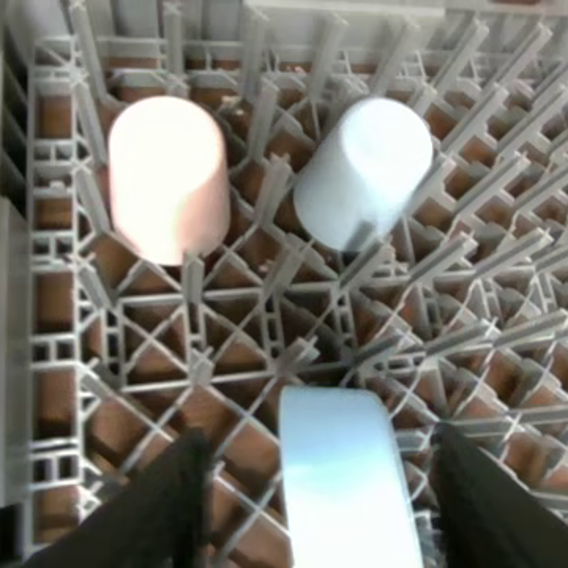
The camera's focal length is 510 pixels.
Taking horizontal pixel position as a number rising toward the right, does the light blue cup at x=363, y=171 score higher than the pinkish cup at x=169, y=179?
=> Yes.
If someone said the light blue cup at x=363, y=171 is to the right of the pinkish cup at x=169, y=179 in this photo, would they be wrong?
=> No.
